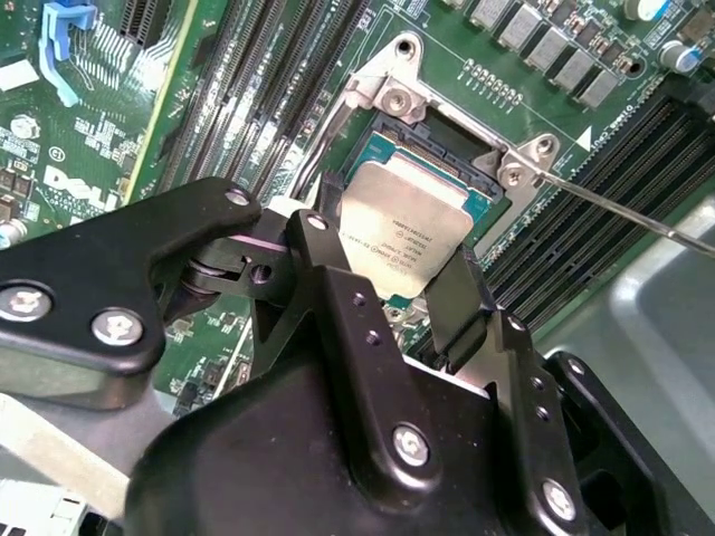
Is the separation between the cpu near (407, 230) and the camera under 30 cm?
Yes.
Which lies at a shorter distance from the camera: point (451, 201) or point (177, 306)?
point (177, 306)
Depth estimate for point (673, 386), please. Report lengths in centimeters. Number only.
14
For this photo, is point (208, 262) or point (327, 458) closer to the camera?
point (327, 458)
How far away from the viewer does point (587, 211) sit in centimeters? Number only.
15
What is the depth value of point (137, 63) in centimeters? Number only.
13
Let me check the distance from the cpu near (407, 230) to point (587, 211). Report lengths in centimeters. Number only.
7
